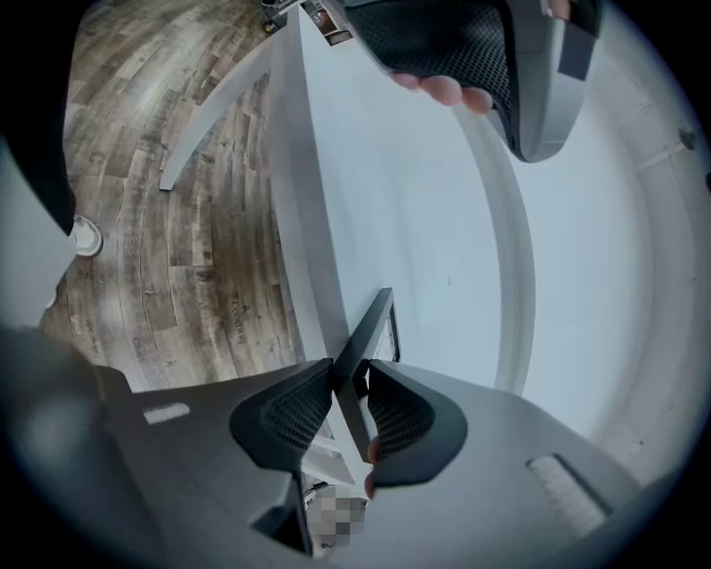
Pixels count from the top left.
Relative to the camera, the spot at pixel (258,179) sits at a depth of ninety-four centimetres.
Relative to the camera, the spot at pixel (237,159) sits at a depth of seventy-nine centimetres.
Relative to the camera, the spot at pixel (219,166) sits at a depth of sixty-nine centimetres.
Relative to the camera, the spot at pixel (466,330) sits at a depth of ninety-two centimetres.
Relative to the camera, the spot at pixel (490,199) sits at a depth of seventy-nine centimetres.
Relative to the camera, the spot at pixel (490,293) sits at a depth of eighty-five centimetres.
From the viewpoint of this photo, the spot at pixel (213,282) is seventy centimetres away.
